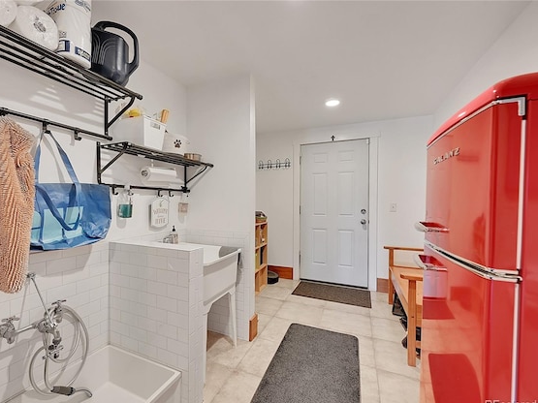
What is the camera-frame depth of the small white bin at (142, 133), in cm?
161.1
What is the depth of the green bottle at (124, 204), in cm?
172.7
